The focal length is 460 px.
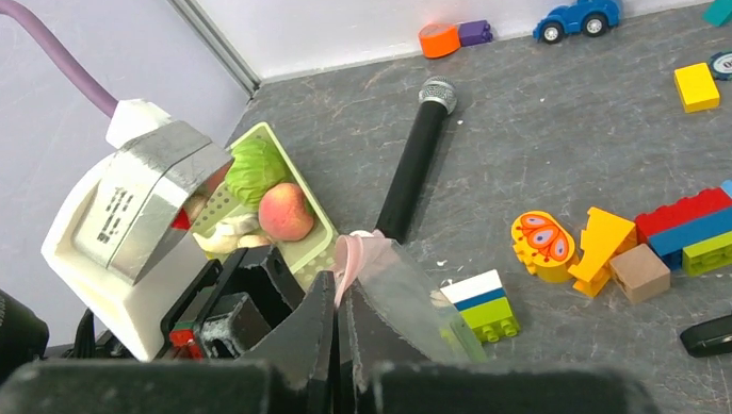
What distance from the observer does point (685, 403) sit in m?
0.32

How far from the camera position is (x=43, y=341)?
0.548 feet

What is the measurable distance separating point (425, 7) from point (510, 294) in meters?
0.46

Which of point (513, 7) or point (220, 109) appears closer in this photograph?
point (513, 7)

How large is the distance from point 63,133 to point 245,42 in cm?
37.1

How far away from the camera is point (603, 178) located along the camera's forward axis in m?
0.46

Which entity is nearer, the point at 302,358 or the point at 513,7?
the point at 302,358

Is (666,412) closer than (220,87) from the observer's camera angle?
Yes

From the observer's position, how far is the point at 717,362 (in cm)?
32.9

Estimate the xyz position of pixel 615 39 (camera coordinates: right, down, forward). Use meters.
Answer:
(0.287, -0.193, 0.553)

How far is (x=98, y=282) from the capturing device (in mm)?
128

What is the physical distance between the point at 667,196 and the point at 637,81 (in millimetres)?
152

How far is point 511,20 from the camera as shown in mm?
656

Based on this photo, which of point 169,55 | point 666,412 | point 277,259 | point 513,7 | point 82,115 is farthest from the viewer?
point 169,55

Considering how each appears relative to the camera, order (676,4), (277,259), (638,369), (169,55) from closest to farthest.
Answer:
(277,259)
(638,369)
(676,4)
(169,55)

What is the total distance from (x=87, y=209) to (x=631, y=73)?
21.59 inches

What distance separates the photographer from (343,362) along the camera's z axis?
78 millimetres

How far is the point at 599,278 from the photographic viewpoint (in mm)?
381

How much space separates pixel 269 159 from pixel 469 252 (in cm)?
28.8

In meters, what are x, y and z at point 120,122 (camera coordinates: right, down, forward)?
(-0.081, -0.028, 0.149)

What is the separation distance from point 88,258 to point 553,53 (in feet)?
1.94

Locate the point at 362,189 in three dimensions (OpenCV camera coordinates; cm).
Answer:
(-0.5, -2.2, 60.4)

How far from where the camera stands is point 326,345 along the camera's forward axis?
0.09 metres
